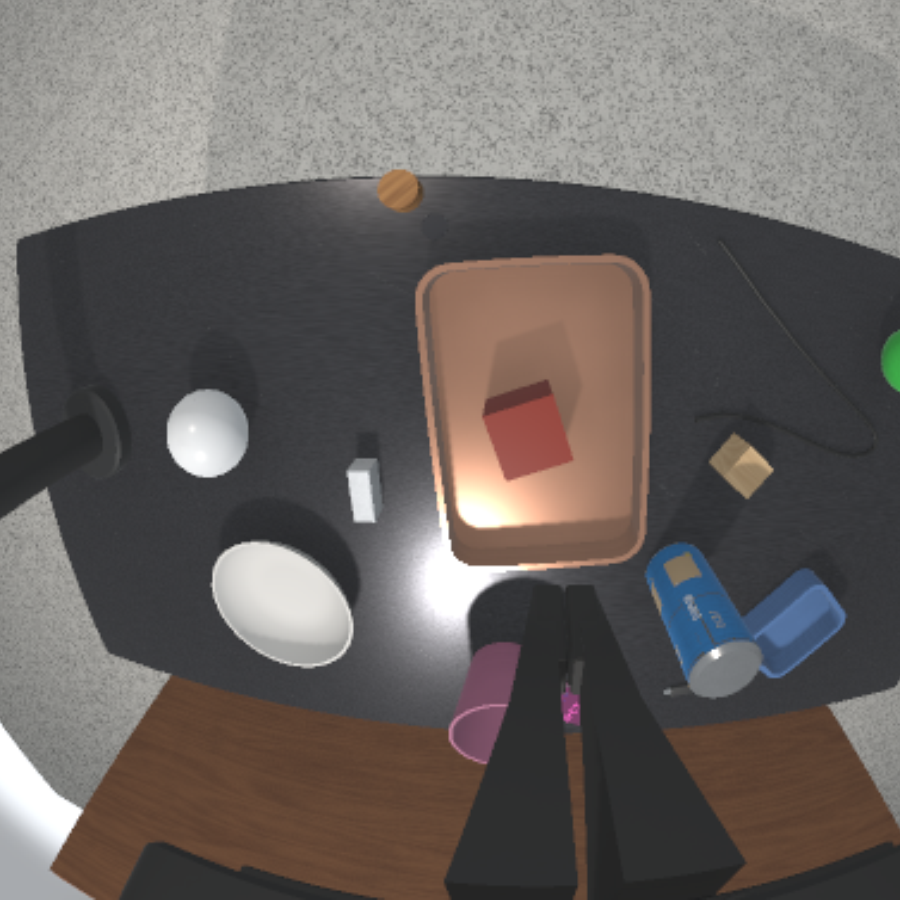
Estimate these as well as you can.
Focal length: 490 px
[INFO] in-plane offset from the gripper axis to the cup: left by 4cm, then down by 23cm
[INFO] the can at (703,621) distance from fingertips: 22cm
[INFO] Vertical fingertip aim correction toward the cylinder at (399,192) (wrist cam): up
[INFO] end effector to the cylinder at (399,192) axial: 21cm
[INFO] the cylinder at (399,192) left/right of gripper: left
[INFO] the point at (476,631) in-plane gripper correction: left by 5cm, then down by 22cm
